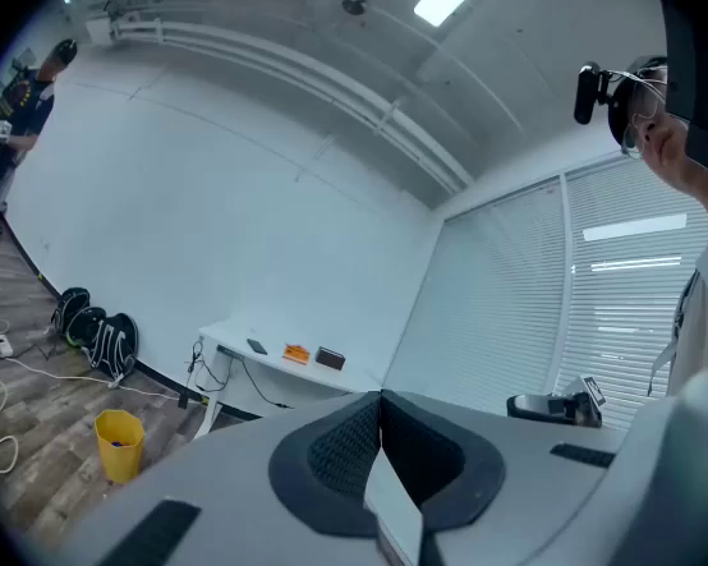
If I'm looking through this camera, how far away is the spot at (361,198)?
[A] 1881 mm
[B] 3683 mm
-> A
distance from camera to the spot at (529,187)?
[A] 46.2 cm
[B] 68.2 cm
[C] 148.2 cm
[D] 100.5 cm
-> D
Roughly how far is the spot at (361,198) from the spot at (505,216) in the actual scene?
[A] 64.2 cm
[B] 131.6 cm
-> B
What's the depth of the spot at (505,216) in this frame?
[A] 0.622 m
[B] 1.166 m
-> B
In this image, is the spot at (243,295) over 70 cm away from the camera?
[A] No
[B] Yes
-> B
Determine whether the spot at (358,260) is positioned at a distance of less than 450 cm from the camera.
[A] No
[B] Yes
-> B
